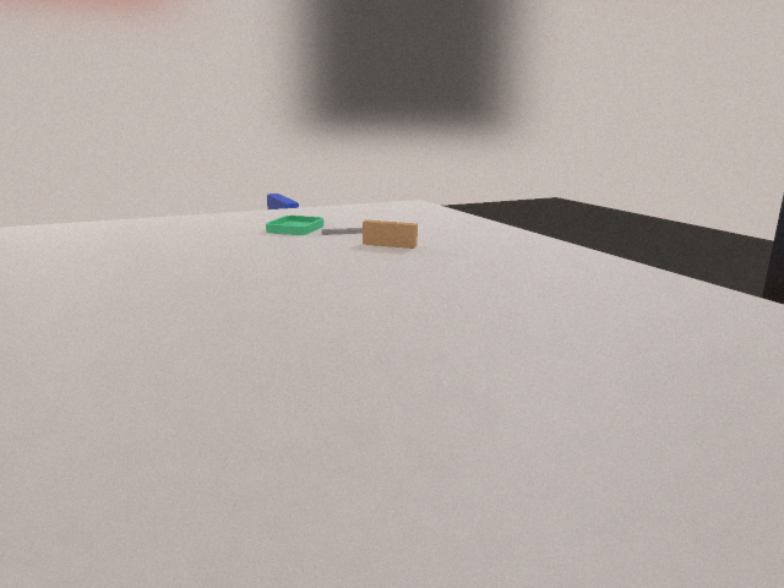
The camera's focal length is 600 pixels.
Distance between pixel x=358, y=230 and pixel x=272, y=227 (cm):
12
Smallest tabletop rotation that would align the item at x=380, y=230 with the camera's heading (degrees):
72
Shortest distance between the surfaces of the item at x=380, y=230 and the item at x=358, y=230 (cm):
6
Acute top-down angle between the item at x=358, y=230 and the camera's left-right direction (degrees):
16
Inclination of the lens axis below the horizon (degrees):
17
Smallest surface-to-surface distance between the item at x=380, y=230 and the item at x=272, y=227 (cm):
10
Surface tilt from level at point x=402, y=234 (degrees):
90
